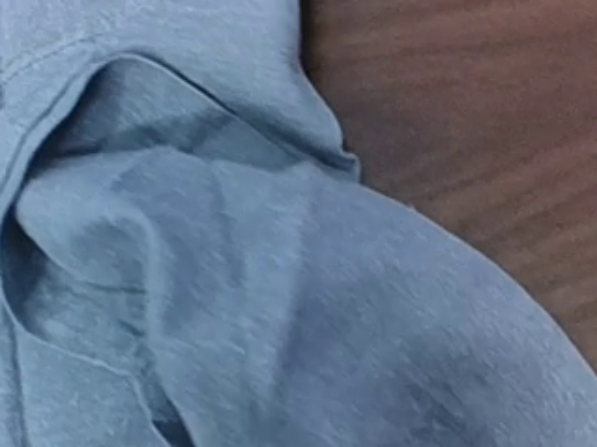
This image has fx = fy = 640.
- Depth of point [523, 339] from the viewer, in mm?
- 153mm
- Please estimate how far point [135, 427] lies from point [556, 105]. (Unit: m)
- 0.15m
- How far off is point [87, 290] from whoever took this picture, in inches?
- 7in
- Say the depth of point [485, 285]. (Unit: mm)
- 159mm
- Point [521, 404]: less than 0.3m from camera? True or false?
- True
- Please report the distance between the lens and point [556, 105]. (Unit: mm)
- 174mm
